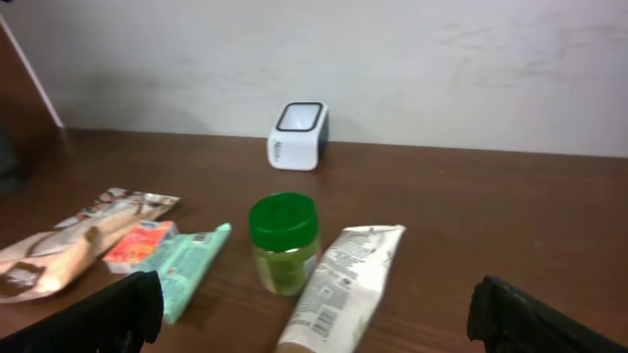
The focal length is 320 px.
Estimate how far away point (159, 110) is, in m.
0.791
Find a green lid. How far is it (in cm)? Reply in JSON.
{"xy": [282, 216], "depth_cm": 29.5}
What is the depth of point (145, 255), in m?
0.352
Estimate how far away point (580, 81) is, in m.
0.473
